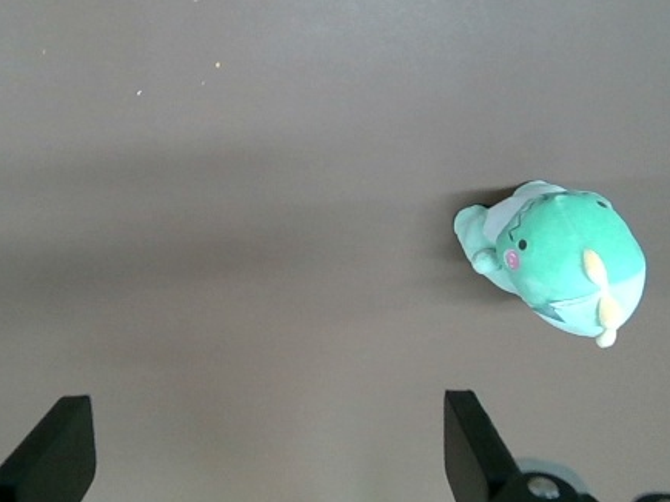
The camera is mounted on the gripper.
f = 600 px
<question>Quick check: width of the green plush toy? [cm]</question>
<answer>9.6</answer>
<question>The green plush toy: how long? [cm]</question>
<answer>14.7</answer>
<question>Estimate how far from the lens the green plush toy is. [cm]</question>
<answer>43.5</answer>
